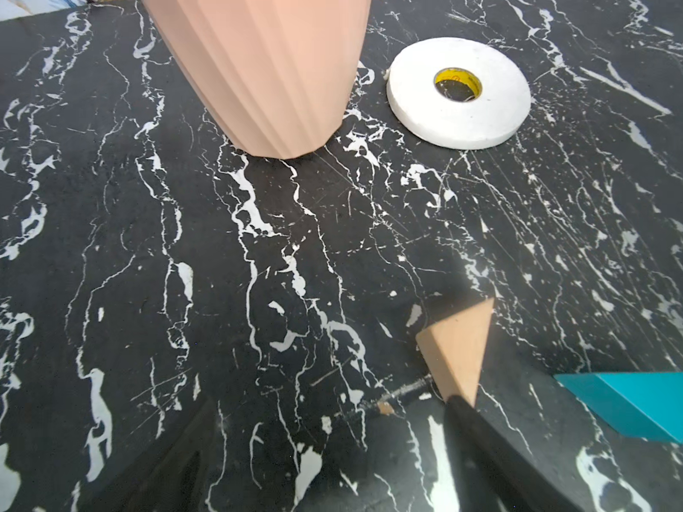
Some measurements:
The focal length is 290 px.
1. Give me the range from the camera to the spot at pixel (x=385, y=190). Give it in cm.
21.7 cm
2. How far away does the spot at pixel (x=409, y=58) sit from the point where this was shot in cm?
25.8 cm
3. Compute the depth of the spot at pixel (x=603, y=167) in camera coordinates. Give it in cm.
23.2 cm
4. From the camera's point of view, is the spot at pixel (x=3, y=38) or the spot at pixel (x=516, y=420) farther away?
the spot at pixel (x=3, y=38)
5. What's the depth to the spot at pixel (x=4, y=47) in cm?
26.9 cm
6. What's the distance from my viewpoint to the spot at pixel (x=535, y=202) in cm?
21.7 cm
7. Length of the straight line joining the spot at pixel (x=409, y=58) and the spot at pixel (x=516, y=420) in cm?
27.0 cm
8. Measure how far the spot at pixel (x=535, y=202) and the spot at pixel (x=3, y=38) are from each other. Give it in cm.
52.2 cm
